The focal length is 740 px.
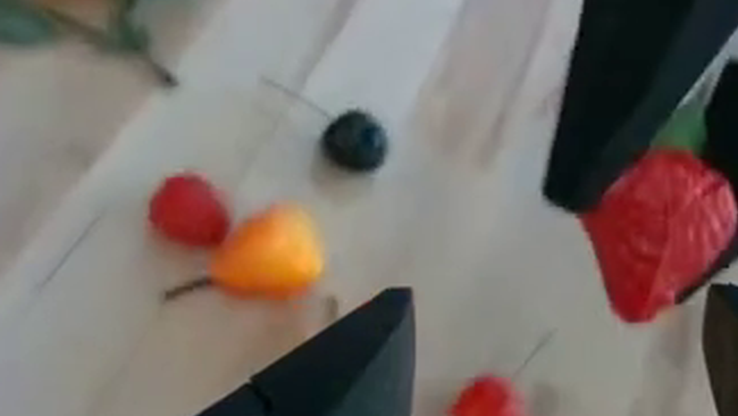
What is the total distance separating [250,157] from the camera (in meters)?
0.293

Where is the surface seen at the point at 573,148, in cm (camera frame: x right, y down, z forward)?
(4.0, -1.1, 13.9)

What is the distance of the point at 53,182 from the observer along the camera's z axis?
26.9cm

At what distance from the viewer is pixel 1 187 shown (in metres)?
0.264

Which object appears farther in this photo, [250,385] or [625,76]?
[625,76]

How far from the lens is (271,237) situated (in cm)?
24.8

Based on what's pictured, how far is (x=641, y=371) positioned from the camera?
0.948 feet

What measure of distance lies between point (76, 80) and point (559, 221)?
19.6 cm

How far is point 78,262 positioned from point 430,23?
7.43 inches

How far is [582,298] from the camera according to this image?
0.300 meters

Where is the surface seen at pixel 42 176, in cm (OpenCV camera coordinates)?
(-10.6, -1.1, 26.9)

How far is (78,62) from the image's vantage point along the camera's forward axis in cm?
29.5

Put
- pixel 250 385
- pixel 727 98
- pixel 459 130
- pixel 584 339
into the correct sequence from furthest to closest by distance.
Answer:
pixel 459 130 > pixel 584 339 > pixel 727 98 > pixel 250 385

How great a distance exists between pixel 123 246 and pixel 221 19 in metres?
0.111

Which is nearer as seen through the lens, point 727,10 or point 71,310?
point 727,10

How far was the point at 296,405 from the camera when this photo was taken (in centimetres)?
7.2

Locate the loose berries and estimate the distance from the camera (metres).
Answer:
(189, 210), 0.256 metres

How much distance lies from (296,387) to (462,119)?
0.874 feet
